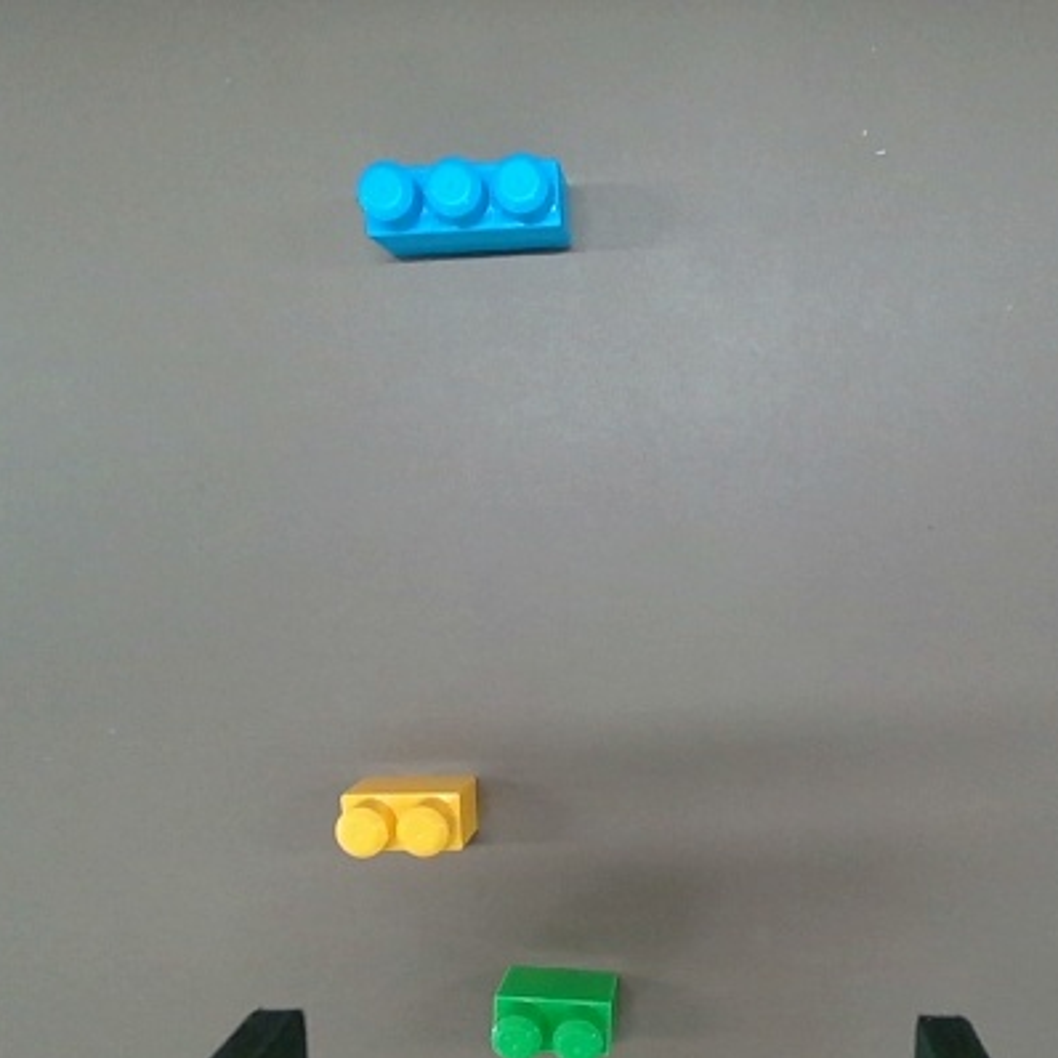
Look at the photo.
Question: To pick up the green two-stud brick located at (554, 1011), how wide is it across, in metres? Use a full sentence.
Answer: From the image, the width of the green two-stud brick located at (554, 1011) is estimated at 0.046 m.

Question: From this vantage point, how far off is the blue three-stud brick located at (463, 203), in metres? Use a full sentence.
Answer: From the lens, the blue three-stud brick located at (463, 203) is about 0.478 m away.

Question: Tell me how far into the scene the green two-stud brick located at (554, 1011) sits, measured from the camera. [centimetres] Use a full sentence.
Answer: In camera coordinates, the green two-stud brick located at (554, 1011) has a depth of 53.9 cm.

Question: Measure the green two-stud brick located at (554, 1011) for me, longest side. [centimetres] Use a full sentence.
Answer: The actual length of the green two-stud brick located at (554, 1011) is close to 6.6 cm.

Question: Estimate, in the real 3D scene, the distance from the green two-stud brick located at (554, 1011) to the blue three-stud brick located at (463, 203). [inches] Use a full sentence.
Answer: The real-world distance between the green two-stud brick located at (554, 1011) and the blue three-stud brick located at (463, 203) is approximately 15.9 in.

